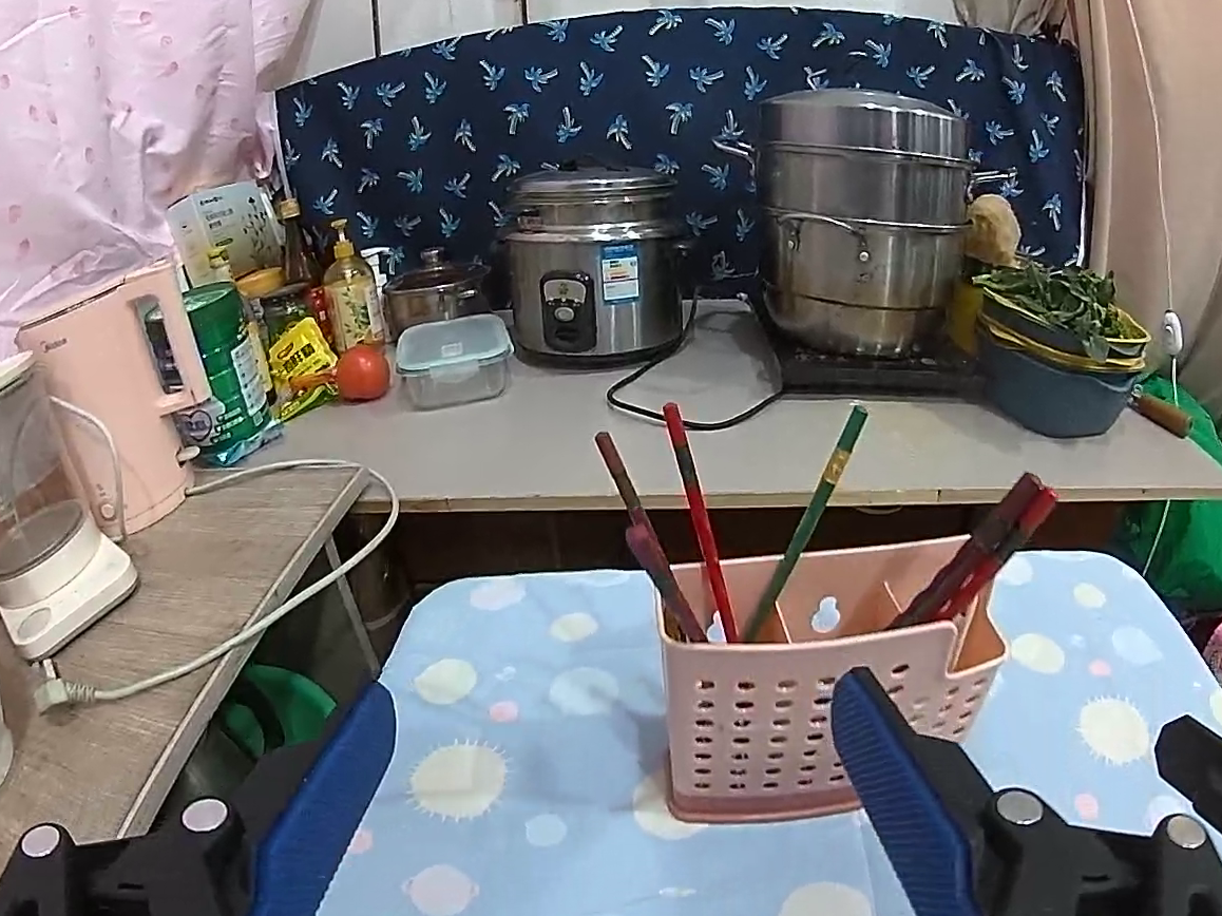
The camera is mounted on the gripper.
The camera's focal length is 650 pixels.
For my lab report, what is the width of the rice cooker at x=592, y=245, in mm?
227 mm.

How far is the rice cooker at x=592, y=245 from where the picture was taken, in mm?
770 mm.

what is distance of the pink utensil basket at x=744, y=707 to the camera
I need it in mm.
295 mm.

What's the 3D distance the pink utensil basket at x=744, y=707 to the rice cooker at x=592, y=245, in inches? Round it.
25 in.

